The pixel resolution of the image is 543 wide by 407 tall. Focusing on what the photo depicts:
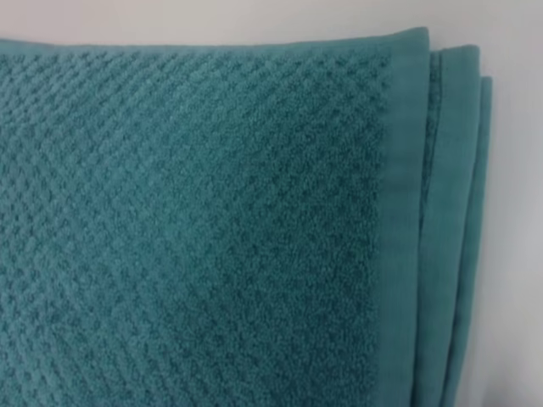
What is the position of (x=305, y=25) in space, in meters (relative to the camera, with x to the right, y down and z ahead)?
(0.019, -0.070, 0.212)

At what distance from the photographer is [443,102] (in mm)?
200

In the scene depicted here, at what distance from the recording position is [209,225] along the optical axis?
199 mm

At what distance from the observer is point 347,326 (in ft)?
0.626

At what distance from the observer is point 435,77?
0.663ft

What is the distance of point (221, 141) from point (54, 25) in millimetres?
89

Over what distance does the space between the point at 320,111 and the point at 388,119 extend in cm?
2.5

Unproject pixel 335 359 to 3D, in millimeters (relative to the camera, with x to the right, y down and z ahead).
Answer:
(28, 58, 190)

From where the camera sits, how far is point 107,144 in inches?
8.18

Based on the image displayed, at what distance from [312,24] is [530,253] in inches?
4.78

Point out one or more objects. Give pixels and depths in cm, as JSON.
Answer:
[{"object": "towel", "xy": [204, 220], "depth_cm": 20.0}]

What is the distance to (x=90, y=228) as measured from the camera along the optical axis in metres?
0.204

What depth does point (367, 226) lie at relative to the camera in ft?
0.634

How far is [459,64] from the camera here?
7.92 inches

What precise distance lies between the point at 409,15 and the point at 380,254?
0.096 meters
